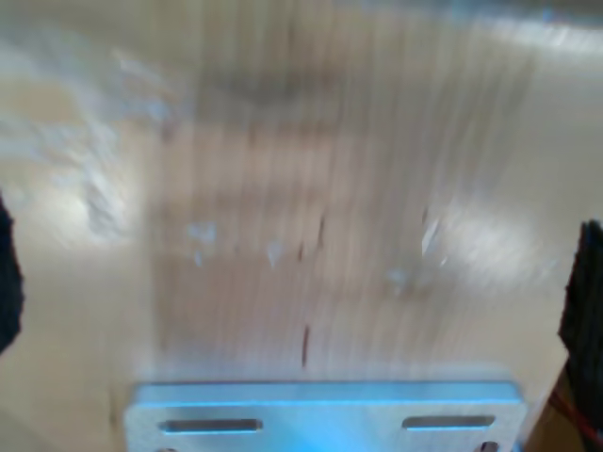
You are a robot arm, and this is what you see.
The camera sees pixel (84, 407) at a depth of 171 millimetres.
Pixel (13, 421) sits 171 millimetres from the camera.
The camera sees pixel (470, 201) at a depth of 149 millimetres.
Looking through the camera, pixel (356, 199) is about 145 millimetres away.
